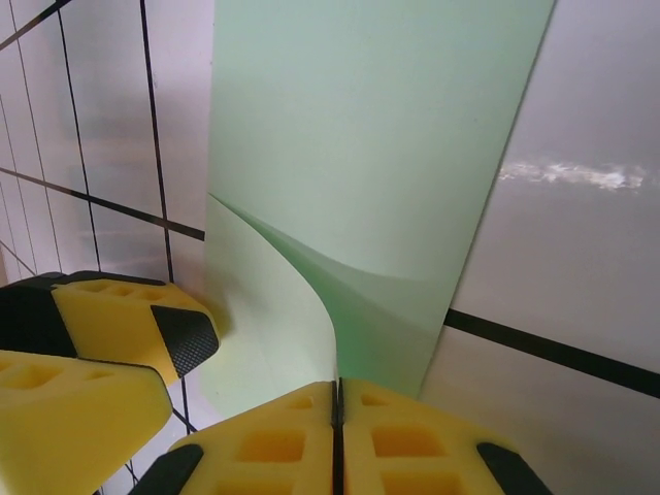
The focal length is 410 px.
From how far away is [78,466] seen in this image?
9.1 cm

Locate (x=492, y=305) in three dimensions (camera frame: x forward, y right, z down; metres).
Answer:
(0.078, 0.031, 0.010)

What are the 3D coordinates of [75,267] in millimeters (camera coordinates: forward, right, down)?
(291, -183, 11)

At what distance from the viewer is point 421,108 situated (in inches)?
3.15

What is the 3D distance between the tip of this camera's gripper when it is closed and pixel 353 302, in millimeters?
24

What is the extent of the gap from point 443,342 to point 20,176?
41.8cm

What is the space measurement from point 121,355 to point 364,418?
0.115m

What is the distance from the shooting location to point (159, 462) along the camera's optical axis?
2.37 inches

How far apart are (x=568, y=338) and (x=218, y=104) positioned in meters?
0.114

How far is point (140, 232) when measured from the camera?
19.2 cm

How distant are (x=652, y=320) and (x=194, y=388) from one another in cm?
17.4

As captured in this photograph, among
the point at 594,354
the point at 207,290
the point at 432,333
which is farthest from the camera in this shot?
the point at 207,290

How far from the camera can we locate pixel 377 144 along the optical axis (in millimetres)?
89

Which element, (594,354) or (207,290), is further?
(207,290)

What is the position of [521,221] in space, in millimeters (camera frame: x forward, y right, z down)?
(71, 34, -5)

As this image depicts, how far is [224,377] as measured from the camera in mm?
162

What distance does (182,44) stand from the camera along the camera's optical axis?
13.5 cm

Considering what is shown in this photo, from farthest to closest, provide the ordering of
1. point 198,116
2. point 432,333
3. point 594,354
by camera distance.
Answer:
point 198,116, point 432,333, point 594,354

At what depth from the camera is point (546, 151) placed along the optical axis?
6.6cm

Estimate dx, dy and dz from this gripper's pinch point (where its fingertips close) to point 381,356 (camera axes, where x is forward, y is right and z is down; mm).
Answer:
(8, 11, -9)

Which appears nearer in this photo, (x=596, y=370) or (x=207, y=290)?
(x=596, y=370)

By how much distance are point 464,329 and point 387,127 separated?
4.5 cm

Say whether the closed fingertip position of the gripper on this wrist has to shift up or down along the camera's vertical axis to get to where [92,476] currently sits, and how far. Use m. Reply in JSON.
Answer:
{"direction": "down", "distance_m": 0.018}

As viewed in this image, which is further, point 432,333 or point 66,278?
point 66,278

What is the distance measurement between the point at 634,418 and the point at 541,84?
0.056 meters

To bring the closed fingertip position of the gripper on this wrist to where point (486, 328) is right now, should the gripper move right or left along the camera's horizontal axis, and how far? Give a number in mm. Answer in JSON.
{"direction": "right", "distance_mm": 29}

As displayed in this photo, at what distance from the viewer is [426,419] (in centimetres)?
7.0
